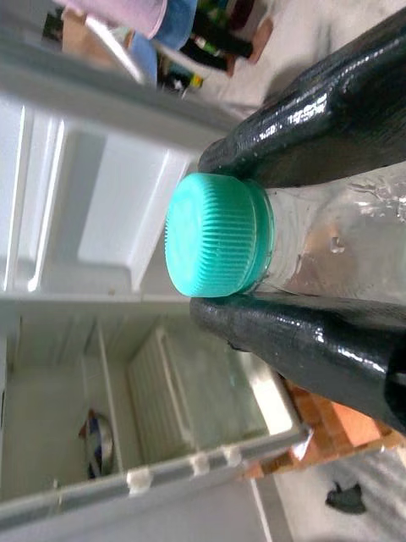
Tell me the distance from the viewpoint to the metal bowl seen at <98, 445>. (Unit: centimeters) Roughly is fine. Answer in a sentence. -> The camera is separated from the metal bowl seen at <98, 445> by 68cm.
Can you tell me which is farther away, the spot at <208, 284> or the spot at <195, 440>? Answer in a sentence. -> In terms of distance to the camera, between the spot at <208, 284> and the spot at <195, 440> the larger belongs to the spot at <195, 440>.
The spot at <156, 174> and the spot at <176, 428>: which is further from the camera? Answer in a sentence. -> In terms of distance to the camera, between the spot at <156, 174> and the spot at <176, 428> the larger belongs to the spot at <176, 428>.
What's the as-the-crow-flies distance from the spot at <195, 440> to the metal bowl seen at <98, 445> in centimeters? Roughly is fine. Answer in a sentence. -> The distance from the spot at <195, 440> to the metal bowl seen at <98, 445> is 22cm.
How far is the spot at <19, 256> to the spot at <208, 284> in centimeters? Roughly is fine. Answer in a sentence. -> distance from the spot at <19, 256> to the spot at <208, 284> is roughly 59cm
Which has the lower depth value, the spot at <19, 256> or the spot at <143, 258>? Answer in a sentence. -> Between the spot at <19, 256> and the spot at <143, 258>, the lens is nearest to the spot at <19, 256>.
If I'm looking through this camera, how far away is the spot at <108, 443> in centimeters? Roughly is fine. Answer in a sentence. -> Along the camera's viewing axis, the spot at <108, 443> is 68cm out.
